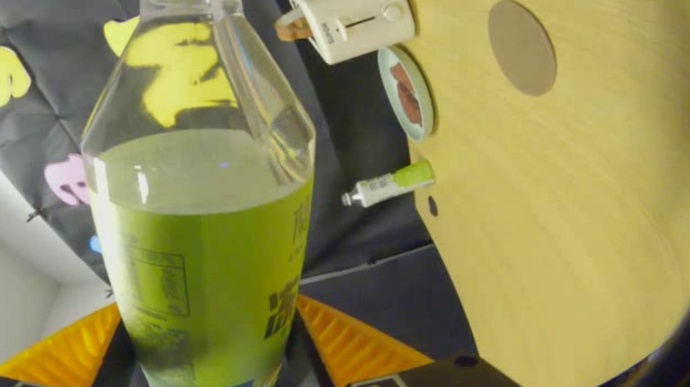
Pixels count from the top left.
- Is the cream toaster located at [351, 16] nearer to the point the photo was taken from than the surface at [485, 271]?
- yes
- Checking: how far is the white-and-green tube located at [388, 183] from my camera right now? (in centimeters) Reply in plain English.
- Seen from the camera, the white-and-green tube located at [388, 183] lies at a depth of 84.5 cm.
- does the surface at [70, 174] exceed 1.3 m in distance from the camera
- no
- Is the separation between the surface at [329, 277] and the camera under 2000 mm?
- yes
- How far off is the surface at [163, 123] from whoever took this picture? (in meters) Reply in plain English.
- In this image, the depth of the surface at [163, 123] is roughly 0.064 m.
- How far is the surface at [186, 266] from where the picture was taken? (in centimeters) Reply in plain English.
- Looking through the camera, the surface at [186, 266] is about 7.1 cm away.
